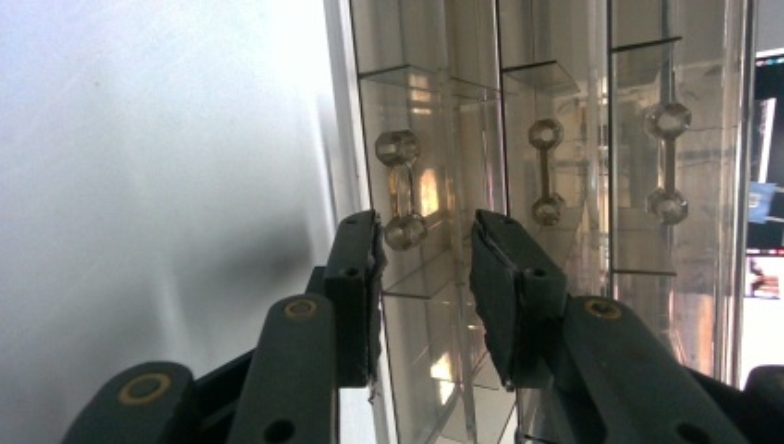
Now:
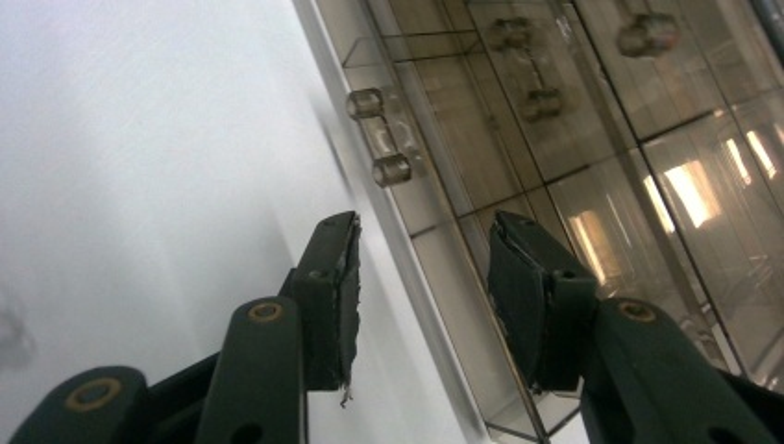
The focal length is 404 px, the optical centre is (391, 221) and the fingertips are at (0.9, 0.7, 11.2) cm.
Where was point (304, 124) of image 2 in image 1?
[307, 139]
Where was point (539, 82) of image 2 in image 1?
[550, 187]
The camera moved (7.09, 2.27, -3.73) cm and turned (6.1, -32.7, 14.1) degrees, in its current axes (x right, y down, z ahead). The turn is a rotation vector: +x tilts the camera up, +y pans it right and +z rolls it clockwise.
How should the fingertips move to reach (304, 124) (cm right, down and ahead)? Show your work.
Same point in image 1: (307, 139)
Lens distortion: small
Without the rotation = (307, 139) rotated by (-6.1, 32.7, -14.1) degrees = (530, 175)
Disparity in x = 530 - 304 = 226 px
Pixels from centre = 530 - 391 = 139 px
Depth = (focal length × move right - pixels from centre × move ahead) / disparity = (404 × 7.09 - 139 × (-3.73)) / 226 = (2864.36 - (-518.47)) / 226 = 3382.83 / 226 = 15.0 cm
Right of the camera = (x - centre x) × depth / focal length = (304 - 391) × 15.0 / 404 = -3.2 cm
Down from the camera = (y - centre y) × depth / focal length = (124 - 221) × 15.0 / 404 = -3.6 cm
From the fingertips = (right, down, depth) - fingertips = (-3.2, -3.6, 15.0) - (0.9, 0.7, 11.2) = (-4.1, -4.3, 3.8) cm
Would the fingertips close on that exact spot? no
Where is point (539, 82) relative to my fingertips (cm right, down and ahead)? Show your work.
Same point in image 1: (550, 187)
Lens distortion: small
Without the rotation = (550, 187) rotated by (-6.1, 32.7, -14.1) degrees = (922, 126)
Disparity in x = 922 - 539 = 383 px
Pixels from centre = 922 - 391 = 531 px
Depth = (focal length × move right - pixels from centre × move ahead) / disparity = (404 × 7.09 - 531 × (-3.73)) / 383 = (2864.36 - (-1980.63)) / 383 = 4844.99 / 383 = 12.7 cm
Right of the camera = (x - centre x) × depth / focal length = (539 - 391) × 12.7 / 404 = 4.7 cm
Down from the camera = (y - centre y) × depth / focal length = (82 - 221) × 12.7 / 404 = -4.4 cm
From the fingertips = (right, down, depth) - fingertips = (4.7, -4.4, 12.7) - (0.9, 0.7, 11.2) = (3.8, -5.1, 1.5) cm
Would the fingertips close on that exact spot? no
